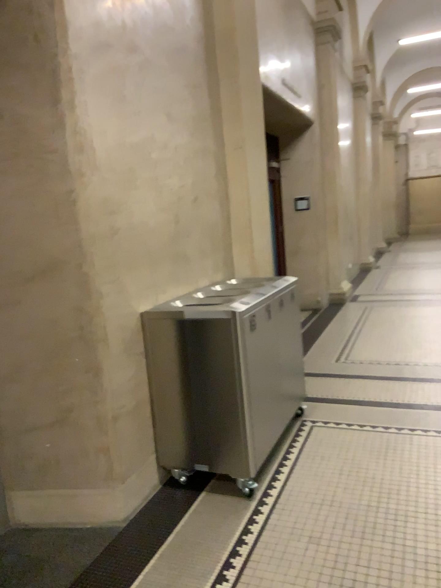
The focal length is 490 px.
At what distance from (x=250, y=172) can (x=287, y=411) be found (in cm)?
191

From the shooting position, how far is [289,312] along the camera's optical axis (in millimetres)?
3189

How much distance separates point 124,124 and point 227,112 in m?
1.41

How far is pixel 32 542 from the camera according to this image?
239 centimetres

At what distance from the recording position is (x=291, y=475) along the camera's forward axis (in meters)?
2.75

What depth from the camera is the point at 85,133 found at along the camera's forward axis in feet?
7.43

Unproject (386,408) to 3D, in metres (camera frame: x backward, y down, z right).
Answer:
(-3.55, 0.84, 1.19)

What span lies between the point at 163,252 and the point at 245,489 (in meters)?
1.40

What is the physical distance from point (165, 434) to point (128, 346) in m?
0.61

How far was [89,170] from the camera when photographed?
2.29 metres

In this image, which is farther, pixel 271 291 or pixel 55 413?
pixel 271 291

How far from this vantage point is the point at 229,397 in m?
2.53

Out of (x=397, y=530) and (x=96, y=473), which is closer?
(x=397, y=530)

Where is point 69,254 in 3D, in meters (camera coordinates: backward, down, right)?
(-2.28, -0.17, -0.71)

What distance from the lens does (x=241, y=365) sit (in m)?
2.51

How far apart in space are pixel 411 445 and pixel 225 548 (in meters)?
1.39

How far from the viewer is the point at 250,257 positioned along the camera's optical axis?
4.05 metres

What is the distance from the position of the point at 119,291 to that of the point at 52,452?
0.86 m

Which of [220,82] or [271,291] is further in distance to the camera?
[220,82]

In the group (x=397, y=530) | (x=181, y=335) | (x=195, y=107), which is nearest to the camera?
(x=397, y=530)

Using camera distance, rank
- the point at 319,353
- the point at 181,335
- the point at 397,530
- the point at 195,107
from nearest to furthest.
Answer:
the point at 397,530, the point at 181,335, the point at 195,107, the point at 319,353

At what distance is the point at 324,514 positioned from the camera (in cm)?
238

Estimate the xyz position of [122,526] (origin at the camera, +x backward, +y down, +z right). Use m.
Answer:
(-2.43, 1.15, -0.49)
